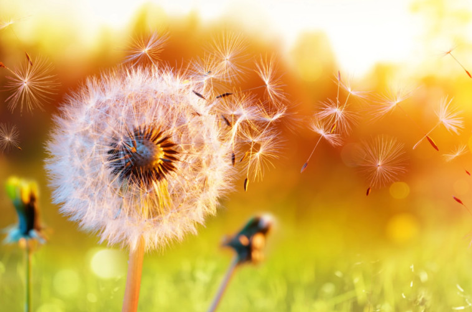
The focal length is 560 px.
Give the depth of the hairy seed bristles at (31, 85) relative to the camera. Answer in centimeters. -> 13.3 cm
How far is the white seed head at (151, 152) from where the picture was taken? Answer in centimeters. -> 12.2 cm
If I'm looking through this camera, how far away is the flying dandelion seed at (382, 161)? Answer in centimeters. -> 13.8 cm
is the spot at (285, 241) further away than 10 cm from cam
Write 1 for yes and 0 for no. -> 1
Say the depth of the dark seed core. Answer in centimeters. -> 12.2 cm
